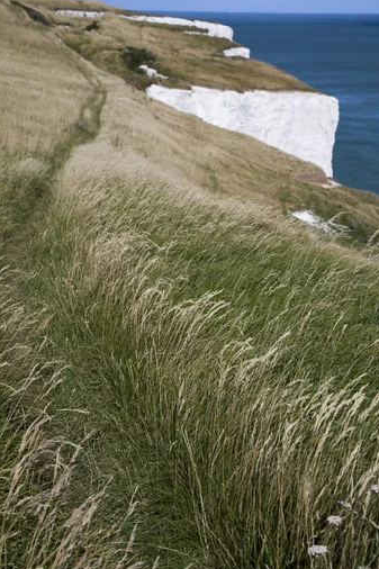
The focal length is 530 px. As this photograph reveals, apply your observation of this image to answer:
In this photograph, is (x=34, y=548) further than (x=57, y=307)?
No

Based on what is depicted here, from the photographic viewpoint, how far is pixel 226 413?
292 cm

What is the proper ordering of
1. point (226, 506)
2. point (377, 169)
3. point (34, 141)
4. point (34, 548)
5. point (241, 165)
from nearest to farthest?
1. point (34, 548)
2. point (226, 506)
3. point (34, 141)
4. point (241, 165)
5. point (377, 169)

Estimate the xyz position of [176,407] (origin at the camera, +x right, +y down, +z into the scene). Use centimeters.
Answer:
(-8, 74, 320)

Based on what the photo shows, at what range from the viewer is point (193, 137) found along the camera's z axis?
130ft

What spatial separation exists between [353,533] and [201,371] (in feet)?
4.90

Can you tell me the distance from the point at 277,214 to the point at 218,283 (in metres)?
4.61

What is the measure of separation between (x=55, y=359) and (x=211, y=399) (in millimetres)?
1320

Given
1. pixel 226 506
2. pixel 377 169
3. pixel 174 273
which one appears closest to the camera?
pixel 226 506

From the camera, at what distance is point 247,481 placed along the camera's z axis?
2.48 meters

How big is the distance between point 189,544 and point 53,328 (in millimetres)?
2217

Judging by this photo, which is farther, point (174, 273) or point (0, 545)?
point (174, 273)

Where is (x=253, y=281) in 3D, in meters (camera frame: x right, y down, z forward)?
(0.63, -0.03, 5.25)

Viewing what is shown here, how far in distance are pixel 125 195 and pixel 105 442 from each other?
538 cm

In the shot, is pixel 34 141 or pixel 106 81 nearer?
pixel 34 141

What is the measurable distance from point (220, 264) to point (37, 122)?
590 inches

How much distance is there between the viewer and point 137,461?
3.03 meters

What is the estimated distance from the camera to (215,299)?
4.81m

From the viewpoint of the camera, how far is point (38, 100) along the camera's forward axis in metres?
24.2

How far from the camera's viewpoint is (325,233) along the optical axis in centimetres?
824

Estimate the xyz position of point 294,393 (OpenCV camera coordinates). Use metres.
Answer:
(0.64, 0.67, 3.27)

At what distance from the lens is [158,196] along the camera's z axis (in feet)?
28.0

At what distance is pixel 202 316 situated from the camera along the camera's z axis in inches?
161
